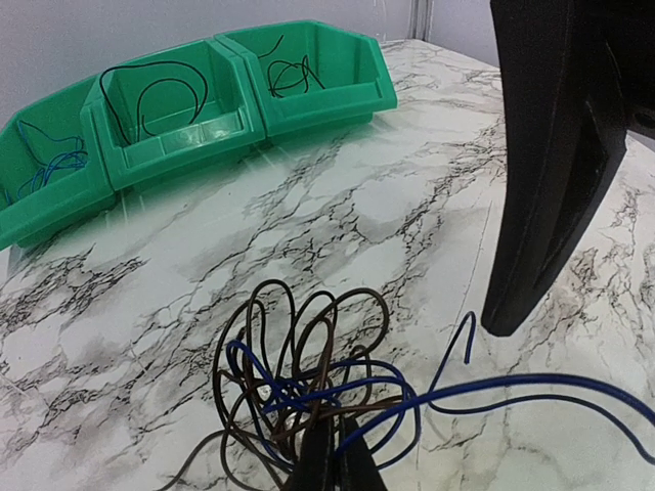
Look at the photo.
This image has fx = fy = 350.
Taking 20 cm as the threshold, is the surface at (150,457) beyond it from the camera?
Nope
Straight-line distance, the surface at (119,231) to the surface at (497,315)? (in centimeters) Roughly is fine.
25
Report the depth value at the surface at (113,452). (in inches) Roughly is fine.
5
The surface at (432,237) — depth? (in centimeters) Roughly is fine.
21
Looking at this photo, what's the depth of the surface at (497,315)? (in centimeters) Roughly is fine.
7
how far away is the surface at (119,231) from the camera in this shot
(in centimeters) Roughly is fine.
22
